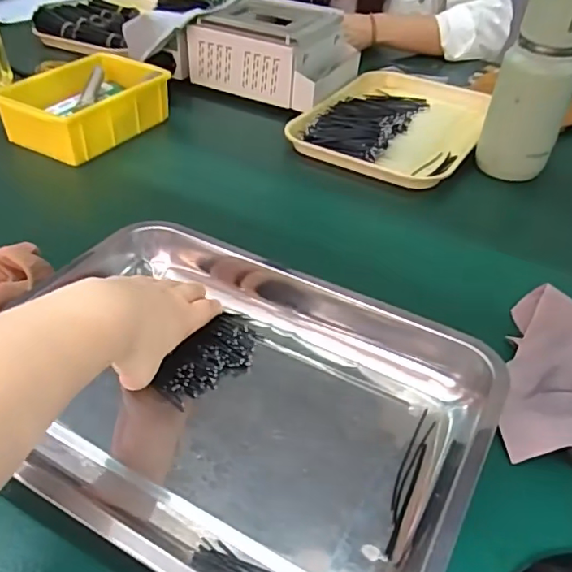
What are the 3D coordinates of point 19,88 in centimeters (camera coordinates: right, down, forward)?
(-34.0, -25.1, 71.0)

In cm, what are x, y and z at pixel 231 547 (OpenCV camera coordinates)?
(-3.3, 15.8, 32.1)

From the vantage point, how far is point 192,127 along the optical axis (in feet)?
2.609

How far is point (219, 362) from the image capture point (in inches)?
16.87

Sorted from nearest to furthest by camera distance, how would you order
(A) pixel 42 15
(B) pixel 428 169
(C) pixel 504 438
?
(C) pixel 504 438 → (B) pixel 428 169 → (A) pixel 42 15

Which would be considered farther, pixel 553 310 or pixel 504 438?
pixel 553 310

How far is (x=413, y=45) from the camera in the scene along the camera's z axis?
1009 mm

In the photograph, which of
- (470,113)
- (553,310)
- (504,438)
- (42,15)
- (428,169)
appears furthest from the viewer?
(42,15)

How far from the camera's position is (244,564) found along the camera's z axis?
1.028ft

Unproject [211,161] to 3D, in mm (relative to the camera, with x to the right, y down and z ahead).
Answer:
(-101, -167, 751)

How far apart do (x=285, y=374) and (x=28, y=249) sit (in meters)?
0.253

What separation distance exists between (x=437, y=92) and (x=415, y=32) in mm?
179

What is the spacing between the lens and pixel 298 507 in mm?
346

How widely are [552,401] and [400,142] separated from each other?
447 millimetres

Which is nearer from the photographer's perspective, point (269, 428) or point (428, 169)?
point (269, 428)

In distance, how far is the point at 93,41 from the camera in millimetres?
981

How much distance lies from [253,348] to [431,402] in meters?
0.147

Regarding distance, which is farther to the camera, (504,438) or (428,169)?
(428,169)

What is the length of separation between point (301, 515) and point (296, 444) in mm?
55

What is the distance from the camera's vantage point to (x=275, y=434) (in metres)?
0.390

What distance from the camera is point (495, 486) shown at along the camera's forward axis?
368 mm

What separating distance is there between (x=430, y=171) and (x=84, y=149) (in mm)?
431

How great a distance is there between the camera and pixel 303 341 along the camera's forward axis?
0.468m
